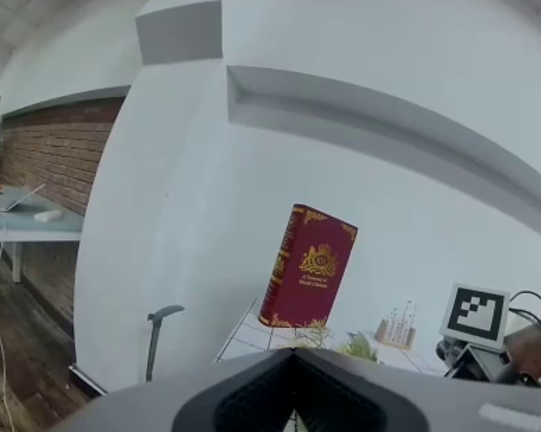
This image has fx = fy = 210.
- point <452, 163> distance from lens: 64.4 centimeters.
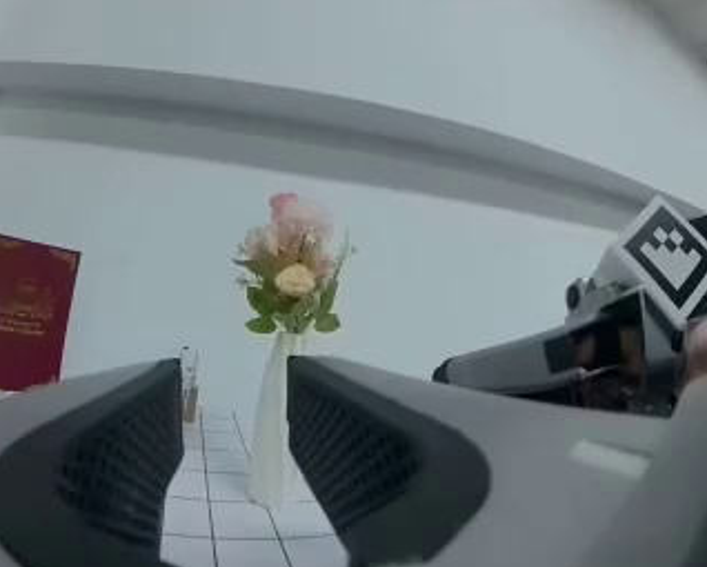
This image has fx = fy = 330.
- point <18, 383> distance from lens: 39.7 centimeters.
